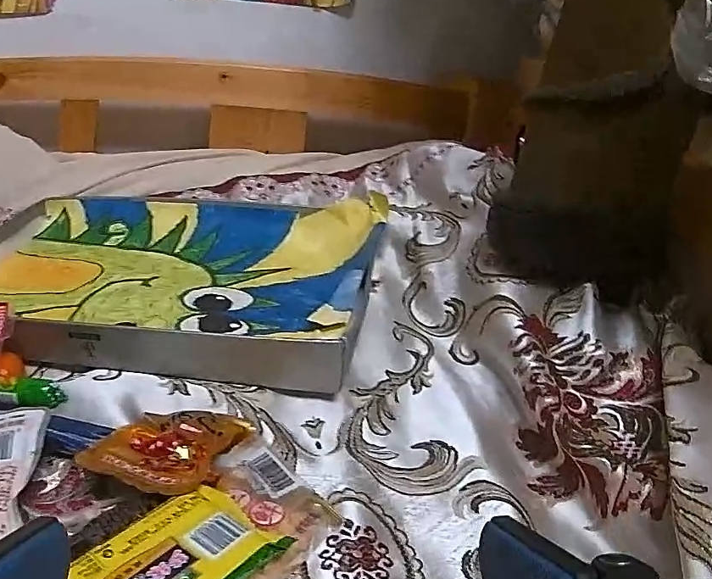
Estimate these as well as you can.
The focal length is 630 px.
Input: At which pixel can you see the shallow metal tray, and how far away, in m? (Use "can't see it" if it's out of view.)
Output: [200, 355], 0.37 m
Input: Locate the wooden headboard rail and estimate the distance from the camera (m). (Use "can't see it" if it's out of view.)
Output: [132, 78], 0.71 m
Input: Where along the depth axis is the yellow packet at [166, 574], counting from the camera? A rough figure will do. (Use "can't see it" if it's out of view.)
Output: About 0.21 m.
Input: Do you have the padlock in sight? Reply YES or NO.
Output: NO.
